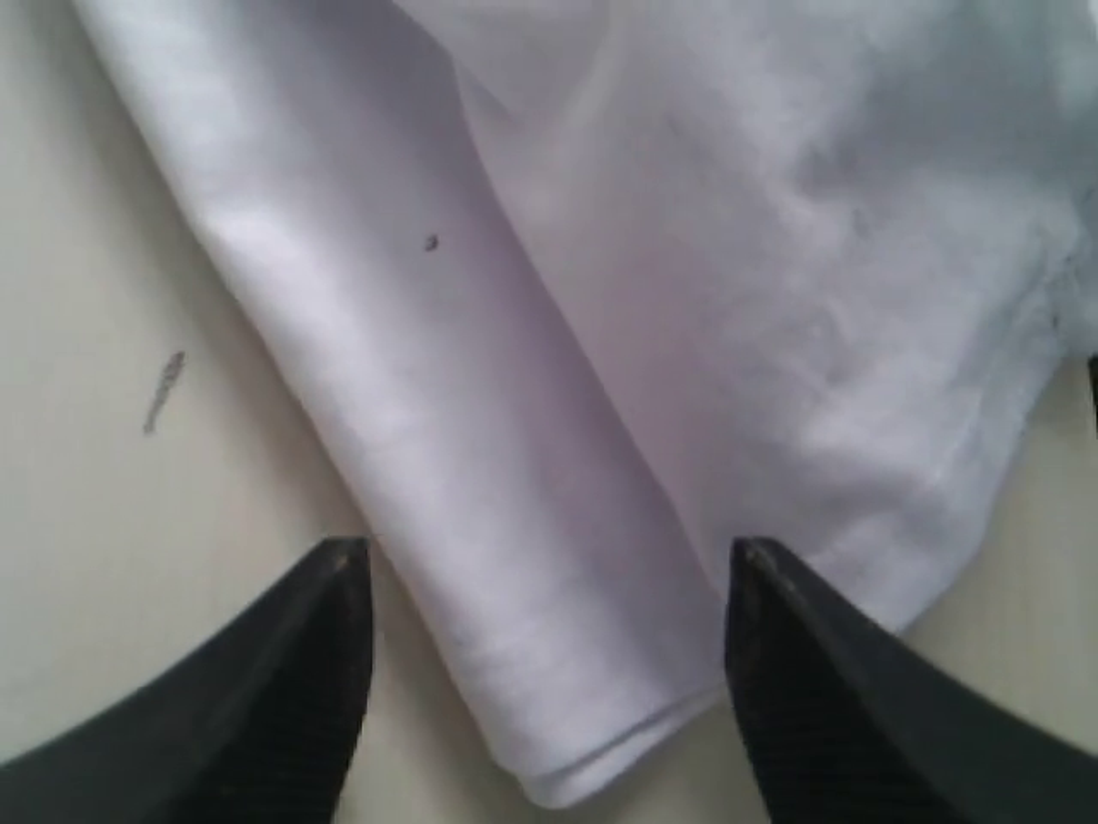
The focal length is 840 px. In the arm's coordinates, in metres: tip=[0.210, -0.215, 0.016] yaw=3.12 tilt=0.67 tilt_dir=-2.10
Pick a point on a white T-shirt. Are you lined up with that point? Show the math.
White T-shirt: at (664, 387)
Spot straight below the gripper: (505, 592)
Gap right in the image ≈ 0.023 m
Gap up in the image ≈ 0.035 m
Image right, in the arm's axes = (cos(yaw), sin(yaw)) = (cos(3.12), sin(3.12)) = (-1.000, 0.022)
Image up, in the arm's axes = (-sin(yaw), cos(yaw)) = (-0.022, -1.000)
Move = gap right × image right + gap up × image up = 0.023 × (-1.000, 0.022) + 0.035 × (-0.022, -1.000) = (-0.024, -0.034) m
Goal = tip + move = (0.210, -0.215) + (-0.024, -0.034) = (0.186, -0.249) m
Length of the move = √((-0.024)² + (-0.034)²) = 0.042 m
Lined up (within 0.02 m)? 0.042 ≥ 0.02, so no
